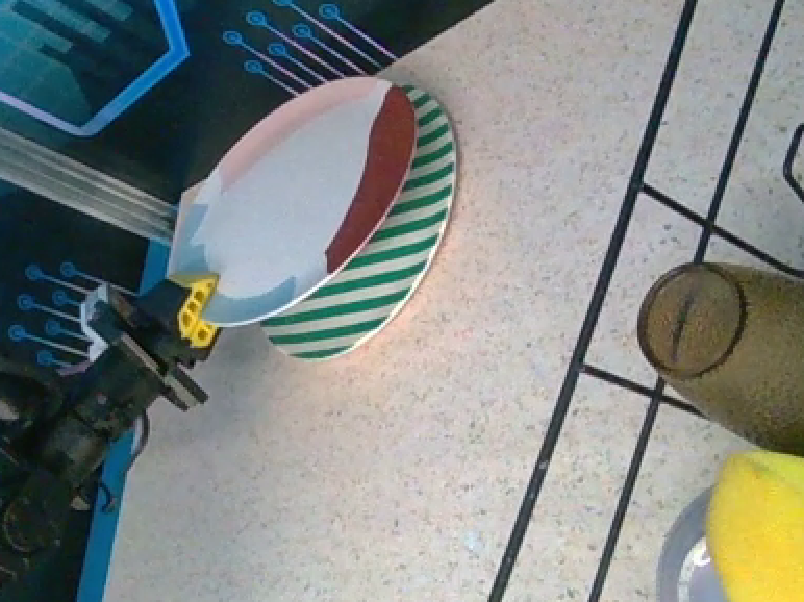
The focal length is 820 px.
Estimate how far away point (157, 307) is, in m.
0.646
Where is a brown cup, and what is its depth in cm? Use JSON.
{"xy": [746, 342], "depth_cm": 30.5}
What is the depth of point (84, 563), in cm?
85.8
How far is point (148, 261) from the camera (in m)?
1.040
